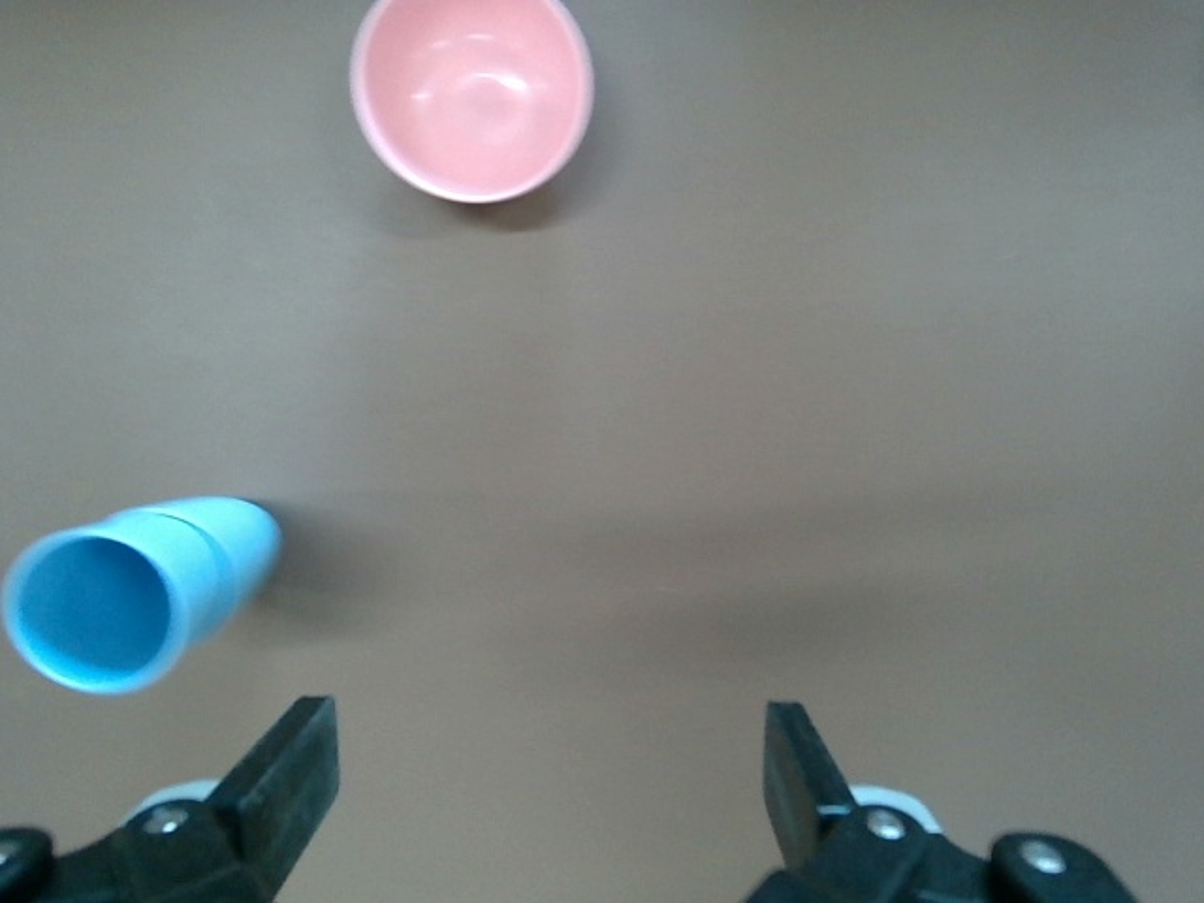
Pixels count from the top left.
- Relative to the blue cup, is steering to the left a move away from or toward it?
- Toward.
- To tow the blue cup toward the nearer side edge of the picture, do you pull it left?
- Yes.
